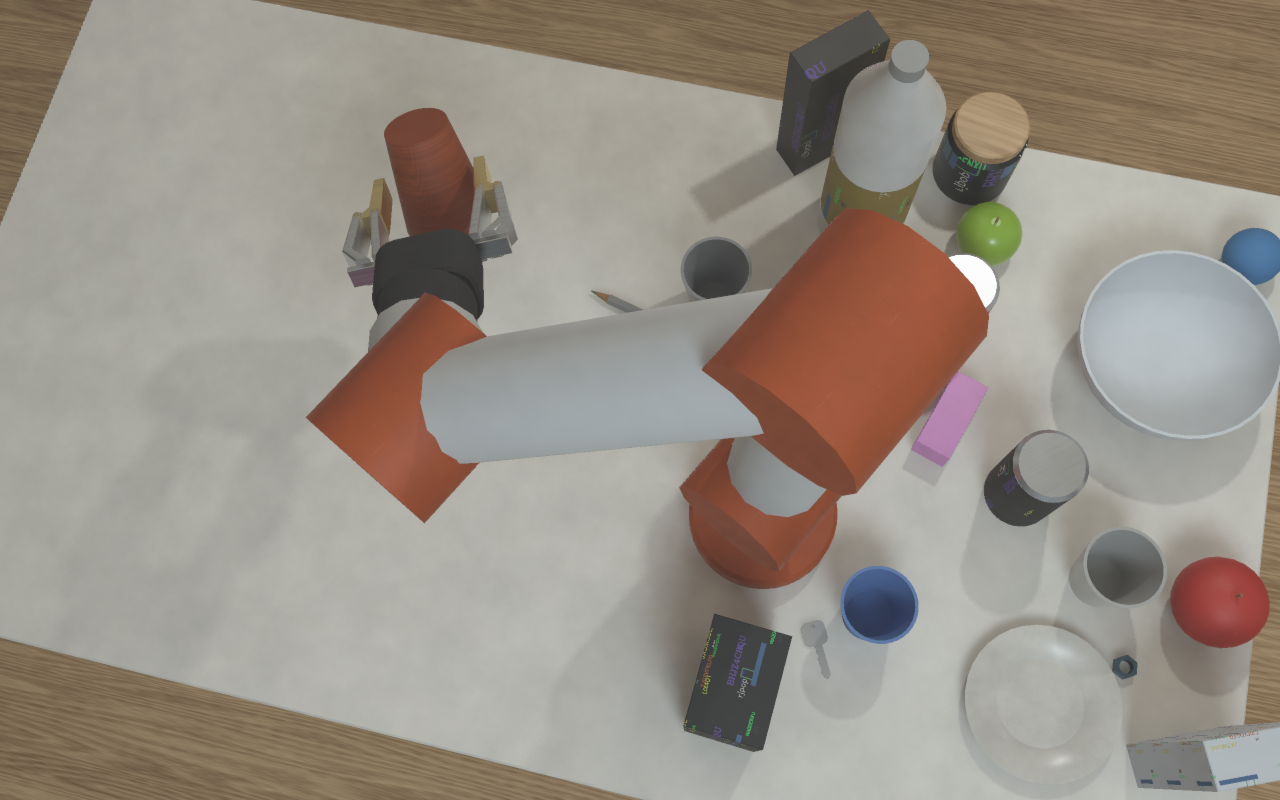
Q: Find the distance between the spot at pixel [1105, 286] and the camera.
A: around 1.203 m
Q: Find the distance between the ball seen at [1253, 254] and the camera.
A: around 1.209 m
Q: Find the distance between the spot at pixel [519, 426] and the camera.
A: around 0.764 m
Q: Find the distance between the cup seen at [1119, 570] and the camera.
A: around 1.176 m
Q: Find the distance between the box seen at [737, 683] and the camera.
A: around 1.009 m
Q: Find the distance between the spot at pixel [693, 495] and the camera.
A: around 1.020 m
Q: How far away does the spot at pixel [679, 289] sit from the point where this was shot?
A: around 1.279 m
